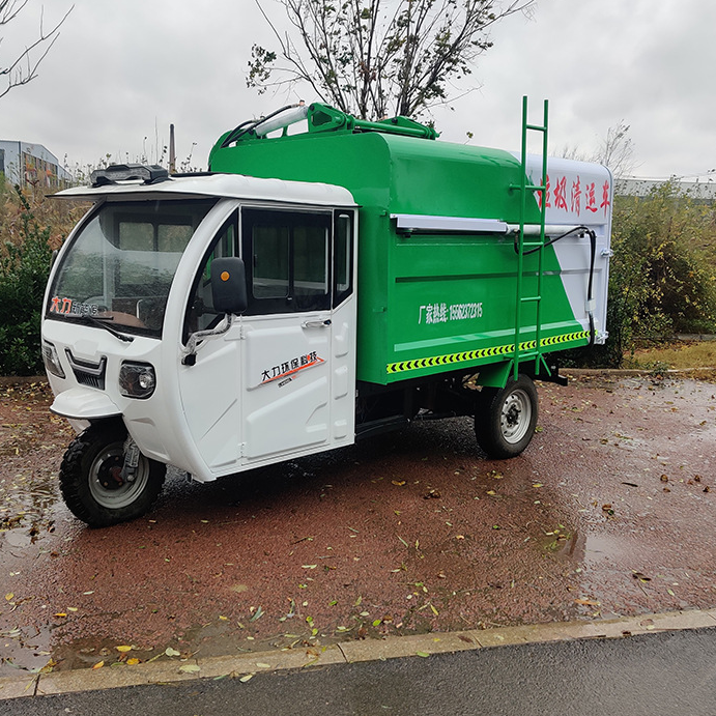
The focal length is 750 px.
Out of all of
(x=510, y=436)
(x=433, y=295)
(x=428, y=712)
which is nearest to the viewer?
(x=428, y=712)

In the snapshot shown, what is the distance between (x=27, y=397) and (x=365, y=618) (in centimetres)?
604

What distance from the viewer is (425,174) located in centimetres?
573

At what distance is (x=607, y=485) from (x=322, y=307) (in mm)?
3058

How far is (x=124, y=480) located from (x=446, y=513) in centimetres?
239

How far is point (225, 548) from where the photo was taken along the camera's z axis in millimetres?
4967

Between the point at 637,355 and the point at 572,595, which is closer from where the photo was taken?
the point at 572,595

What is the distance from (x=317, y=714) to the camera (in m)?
3.37

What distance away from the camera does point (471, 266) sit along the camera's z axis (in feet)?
20.6

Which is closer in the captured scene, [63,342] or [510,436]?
[63,342]

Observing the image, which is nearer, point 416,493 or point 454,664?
point 454,664

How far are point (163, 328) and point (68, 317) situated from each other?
1140 mm

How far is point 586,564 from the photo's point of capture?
4996 mm

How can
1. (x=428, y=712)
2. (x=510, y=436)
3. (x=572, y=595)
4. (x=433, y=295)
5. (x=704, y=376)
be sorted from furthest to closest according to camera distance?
1. (x=704, y=376)
2. (x=510, y=436)
3. (x=433, y=295)
4. (x=572, y=595)
5. (x=428, y=712)

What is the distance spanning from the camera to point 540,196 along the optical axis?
6.82 meters

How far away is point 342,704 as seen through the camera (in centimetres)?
345

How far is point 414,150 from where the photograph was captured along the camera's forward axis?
566 centimetres

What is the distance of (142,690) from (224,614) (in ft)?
2.47

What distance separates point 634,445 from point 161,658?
18.3ft

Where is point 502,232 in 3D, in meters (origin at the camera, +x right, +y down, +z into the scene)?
(1.24, -1.08, 6.46)

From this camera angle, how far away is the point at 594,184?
24.9 ft

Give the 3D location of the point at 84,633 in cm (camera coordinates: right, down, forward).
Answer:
(-144, 145, 394)

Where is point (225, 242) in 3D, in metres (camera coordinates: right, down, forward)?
(-0.85, -0.74, 4.80)
